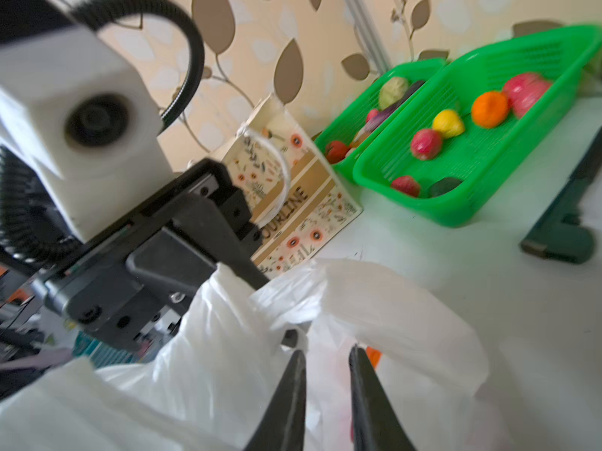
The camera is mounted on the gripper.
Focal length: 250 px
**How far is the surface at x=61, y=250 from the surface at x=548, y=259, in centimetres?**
43.2 cm

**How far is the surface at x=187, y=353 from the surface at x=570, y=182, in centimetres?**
44.9 cm

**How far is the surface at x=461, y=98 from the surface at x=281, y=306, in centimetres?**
63.2 cm

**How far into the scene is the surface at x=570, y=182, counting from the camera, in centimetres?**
29.2 cm

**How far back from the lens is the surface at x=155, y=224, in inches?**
5.2 in

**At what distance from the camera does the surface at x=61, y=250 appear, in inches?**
5.2 in

